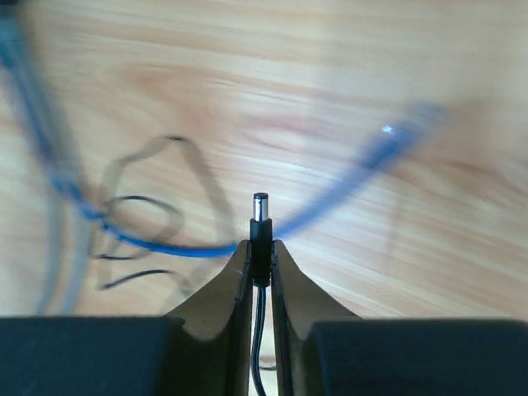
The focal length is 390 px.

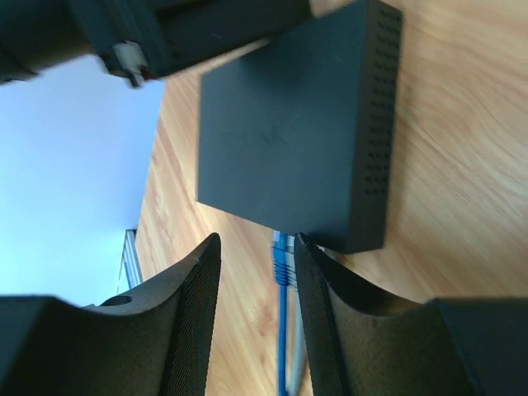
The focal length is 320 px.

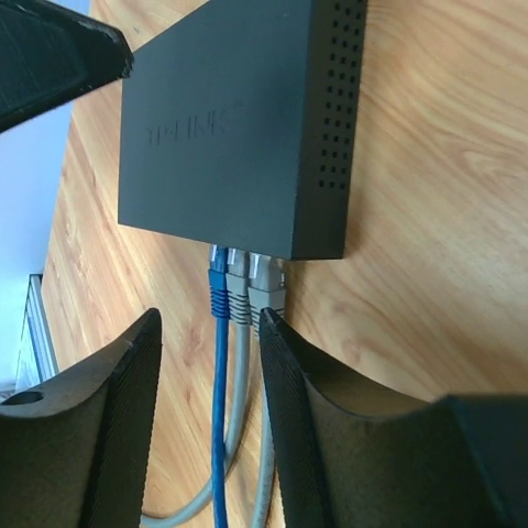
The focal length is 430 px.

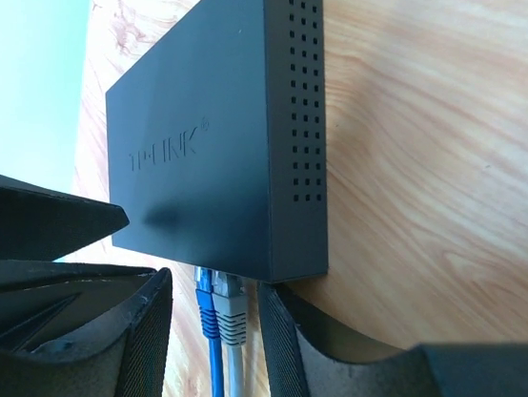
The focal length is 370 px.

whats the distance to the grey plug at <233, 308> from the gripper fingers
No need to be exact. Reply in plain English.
Measured from the fingertips, the grey plug at <233, 308> is 14 millimeters away.
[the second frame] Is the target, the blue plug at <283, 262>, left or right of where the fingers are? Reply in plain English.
Relative to the end effector, the blue plug at <283, 262> falls on the right.
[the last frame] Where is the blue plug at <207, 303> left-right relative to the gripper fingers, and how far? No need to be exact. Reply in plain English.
Seen from the wrist camera, the blue plug at <207, 303> is offset from the fingertips by 4 millimeters to the left.
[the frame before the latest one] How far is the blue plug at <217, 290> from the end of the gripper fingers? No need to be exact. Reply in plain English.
The straight-line distance between the gripper tips and the blue plug at <217, 290> is 43 millimeters.
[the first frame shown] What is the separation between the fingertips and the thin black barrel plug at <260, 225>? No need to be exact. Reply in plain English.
The separation between the fingertips and the thin black barrel plug at <260, 225> measures 23 millimeters.
